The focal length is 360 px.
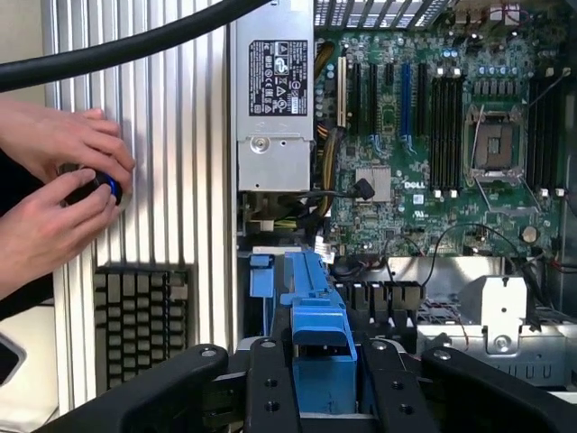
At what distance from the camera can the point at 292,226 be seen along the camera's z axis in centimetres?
39.4

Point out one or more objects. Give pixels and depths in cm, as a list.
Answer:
- keyboard [140, 316]: 45.5 cm

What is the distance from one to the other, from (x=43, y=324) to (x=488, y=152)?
721mm

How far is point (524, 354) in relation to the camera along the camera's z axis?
0.389 metres

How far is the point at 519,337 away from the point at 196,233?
0.408m

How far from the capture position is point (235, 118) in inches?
11.95

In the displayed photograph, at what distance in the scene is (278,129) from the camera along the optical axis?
0.306 m

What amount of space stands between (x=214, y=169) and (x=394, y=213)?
245 millimetres

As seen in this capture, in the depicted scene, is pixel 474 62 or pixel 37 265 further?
pixel 474 62

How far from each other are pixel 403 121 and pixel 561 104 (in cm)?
20.5

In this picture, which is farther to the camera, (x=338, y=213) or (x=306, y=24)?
(x=338, y=213)

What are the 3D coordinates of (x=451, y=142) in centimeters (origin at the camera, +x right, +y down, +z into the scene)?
(20.8, -10.0, 45.0)

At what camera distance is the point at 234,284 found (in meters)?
0.311

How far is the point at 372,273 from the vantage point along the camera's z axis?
47.6cm

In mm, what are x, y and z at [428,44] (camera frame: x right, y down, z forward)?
(178, -222, 445)

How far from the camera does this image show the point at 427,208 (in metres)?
0.460

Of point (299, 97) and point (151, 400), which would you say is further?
point (299, 97)

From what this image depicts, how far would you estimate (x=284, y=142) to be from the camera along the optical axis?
0.309m
